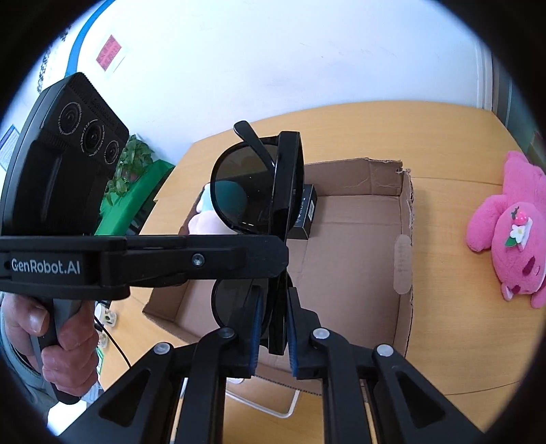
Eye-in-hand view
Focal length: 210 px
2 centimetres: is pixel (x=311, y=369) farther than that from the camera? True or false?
True
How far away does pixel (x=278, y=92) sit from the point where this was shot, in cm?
Approx. 64.9 centimetres
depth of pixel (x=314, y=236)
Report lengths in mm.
Approx. 381 millimetres
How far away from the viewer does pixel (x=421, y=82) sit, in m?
Approx. 0.417 metres
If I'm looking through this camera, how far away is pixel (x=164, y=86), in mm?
Approx. 666 millimetres
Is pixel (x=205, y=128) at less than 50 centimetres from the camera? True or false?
False
